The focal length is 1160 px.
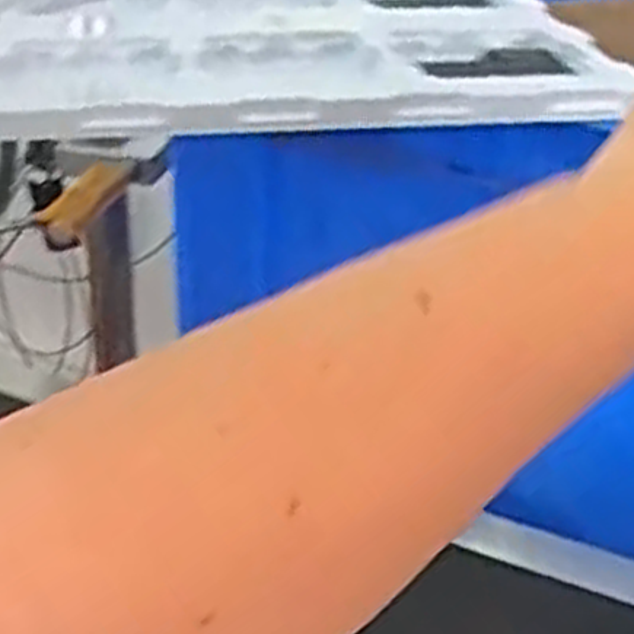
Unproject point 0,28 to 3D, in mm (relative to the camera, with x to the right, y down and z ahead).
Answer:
(-174, -158, 637)

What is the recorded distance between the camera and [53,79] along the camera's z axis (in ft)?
2.030

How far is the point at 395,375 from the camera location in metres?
0.246

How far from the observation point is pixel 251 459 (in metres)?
0.215

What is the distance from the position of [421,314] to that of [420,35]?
0.427 metres

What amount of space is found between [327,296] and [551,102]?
1.016ft

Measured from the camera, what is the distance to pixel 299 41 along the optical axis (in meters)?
0.637

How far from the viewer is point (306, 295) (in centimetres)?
26.7

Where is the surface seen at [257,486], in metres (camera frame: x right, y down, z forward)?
(-0.011, 0.031, 0.213)

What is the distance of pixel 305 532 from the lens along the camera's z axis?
0.714 feet

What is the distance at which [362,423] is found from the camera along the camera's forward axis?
0.236 meters

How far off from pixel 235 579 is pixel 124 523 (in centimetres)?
2.4

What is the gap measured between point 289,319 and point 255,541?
0.063 meters

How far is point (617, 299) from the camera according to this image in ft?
0.928

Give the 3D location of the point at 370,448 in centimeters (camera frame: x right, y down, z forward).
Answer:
(1.0, 2.6, 23.4)

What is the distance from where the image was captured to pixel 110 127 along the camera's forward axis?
51.8cm
